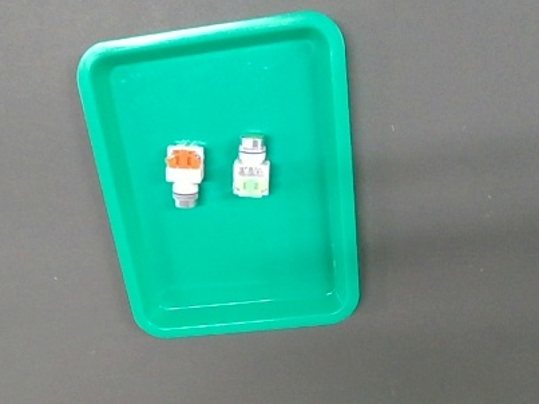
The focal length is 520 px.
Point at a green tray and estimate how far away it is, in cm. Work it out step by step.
Location: (233, 264)
Opposite edges: (205, 26), (249, 331)
Size in pixels = √((249 - 205)² + (331 - 26)²) = 308 px
Real size ≈ 33.0 cm
Distance = focal length · real size / size in pixels = 520 · 33.0 / 308 = 55.7 cm
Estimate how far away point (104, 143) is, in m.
0.542
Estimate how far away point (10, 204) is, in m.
0.599
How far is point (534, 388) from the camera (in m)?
0.643
